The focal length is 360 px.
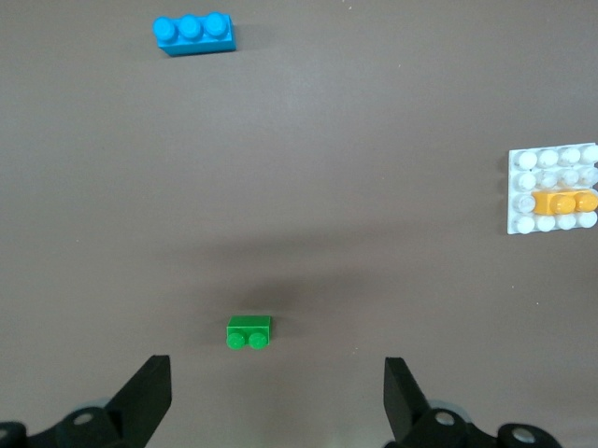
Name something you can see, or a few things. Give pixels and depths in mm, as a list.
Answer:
- block (562, 202): 514 mm
- green two-stud brick (249, 331): 537 mm

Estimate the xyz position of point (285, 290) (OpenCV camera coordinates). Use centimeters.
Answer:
(-2.6, 9.7, 56.3)

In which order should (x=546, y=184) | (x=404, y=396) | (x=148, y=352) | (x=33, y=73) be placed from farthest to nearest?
(x=148, y=352) > (x=546, y=184) > (x=33, y=73) > (x=404, y=396)

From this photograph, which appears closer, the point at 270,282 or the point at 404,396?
the point at 404,396

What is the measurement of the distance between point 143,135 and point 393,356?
0.513 metres

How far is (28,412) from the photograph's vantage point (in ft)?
1.948

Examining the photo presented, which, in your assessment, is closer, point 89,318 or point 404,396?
point 404,396

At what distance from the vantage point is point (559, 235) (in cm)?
55.7

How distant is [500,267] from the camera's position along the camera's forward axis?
1.851 feet

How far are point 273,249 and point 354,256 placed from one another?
124mm

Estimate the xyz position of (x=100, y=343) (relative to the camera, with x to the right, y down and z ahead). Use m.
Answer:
(-0.322, 0.185, 0.574)

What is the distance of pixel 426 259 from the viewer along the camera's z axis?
1.832ft

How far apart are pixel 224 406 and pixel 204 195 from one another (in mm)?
354

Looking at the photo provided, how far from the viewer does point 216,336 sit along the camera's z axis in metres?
0.576

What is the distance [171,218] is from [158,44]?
234mm

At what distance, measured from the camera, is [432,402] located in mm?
607

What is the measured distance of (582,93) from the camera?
0.515m

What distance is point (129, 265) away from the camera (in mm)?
549
